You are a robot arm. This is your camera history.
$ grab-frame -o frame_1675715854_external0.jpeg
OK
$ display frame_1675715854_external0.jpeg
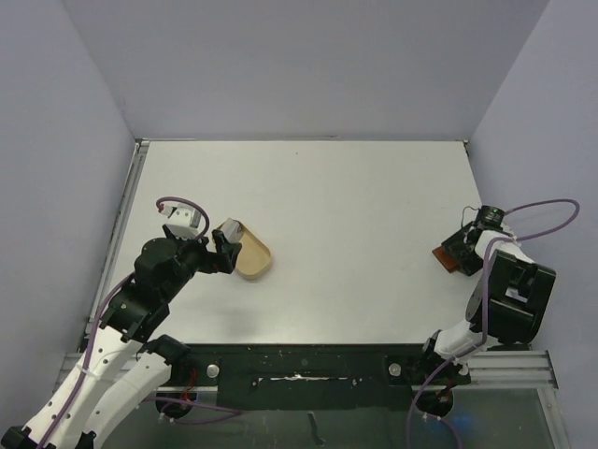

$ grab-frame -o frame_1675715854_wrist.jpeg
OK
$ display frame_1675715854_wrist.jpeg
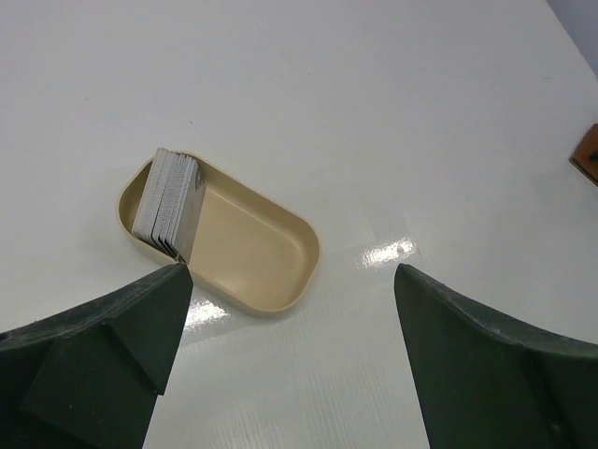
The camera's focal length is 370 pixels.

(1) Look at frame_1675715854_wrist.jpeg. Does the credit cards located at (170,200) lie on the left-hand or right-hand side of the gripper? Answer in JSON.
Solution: {"result": "left"}
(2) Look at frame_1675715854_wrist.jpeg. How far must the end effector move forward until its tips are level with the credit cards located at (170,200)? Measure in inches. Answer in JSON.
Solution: {"result_in": 5.2}
